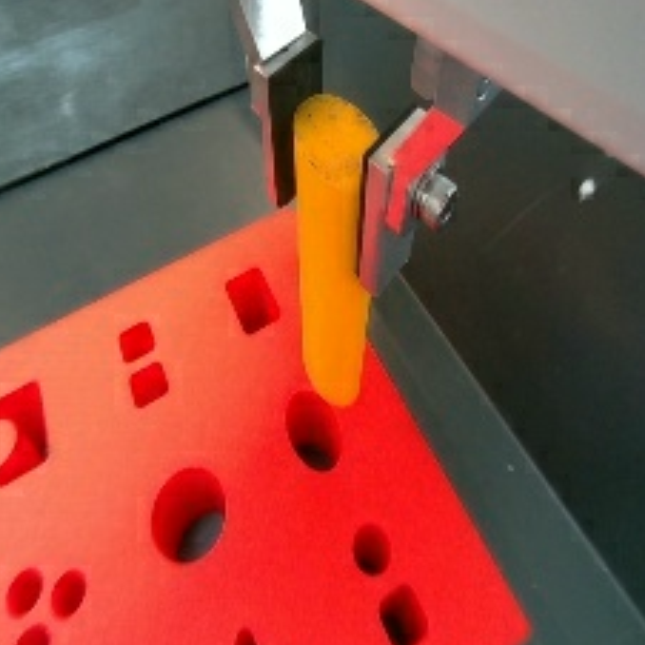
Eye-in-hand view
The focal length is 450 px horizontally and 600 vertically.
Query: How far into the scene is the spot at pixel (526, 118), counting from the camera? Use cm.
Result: 24.5
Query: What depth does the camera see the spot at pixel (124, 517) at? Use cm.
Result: 21.0
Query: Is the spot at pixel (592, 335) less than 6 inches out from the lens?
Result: nope
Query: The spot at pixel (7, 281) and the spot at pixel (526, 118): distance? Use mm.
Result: 378
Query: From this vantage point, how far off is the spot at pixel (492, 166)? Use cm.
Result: 26.8
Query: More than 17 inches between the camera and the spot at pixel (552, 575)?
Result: nope
